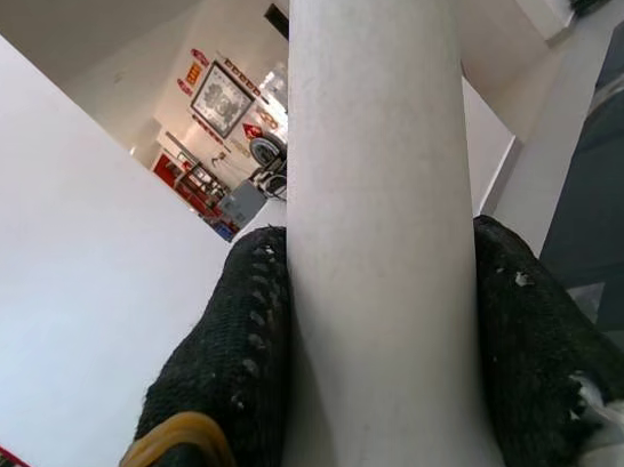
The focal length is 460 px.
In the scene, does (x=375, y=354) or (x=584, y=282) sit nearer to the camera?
(x=375, y=354)

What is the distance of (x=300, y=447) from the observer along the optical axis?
7.1 centimetres

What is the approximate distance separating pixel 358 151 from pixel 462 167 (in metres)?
0.019

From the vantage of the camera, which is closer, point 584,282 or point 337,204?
point 337,204

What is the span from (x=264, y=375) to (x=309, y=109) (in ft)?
0.143

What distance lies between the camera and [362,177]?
0.072 meters

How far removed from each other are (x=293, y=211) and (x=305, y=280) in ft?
0.042

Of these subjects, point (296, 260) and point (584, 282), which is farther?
point (584, 282)

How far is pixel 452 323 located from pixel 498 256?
0.046ft

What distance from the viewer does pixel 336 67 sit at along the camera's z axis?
0.074 metres

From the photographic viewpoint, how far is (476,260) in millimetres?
78

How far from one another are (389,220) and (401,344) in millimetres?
19

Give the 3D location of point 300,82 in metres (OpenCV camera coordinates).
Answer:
(-0.002, -0.027, 0.081)

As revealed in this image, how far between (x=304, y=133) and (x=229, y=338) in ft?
0.121

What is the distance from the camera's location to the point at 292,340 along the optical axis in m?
0.075

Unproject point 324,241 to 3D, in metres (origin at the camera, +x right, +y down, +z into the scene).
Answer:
(0.002, 0.001, 0.075)

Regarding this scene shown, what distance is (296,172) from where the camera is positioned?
8.1 cm

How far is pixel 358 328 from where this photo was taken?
71 mm

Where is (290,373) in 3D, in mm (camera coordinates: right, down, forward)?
(-3, 22, 73)

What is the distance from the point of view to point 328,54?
76 mm

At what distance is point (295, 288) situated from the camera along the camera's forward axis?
7.7 cm
